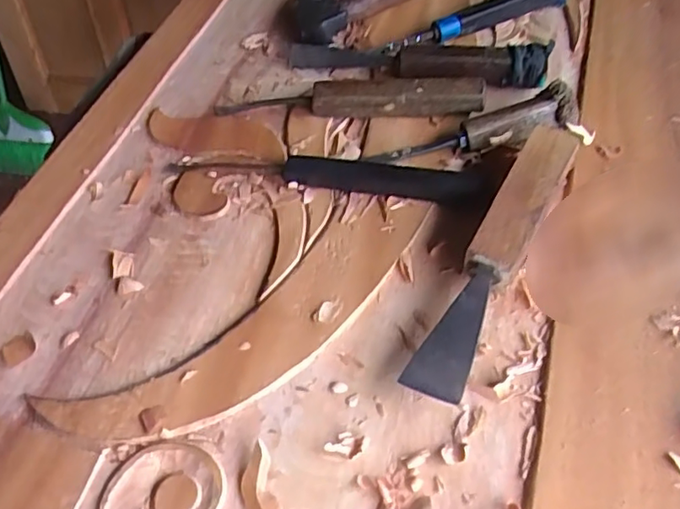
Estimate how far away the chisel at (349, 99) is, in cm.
49.7
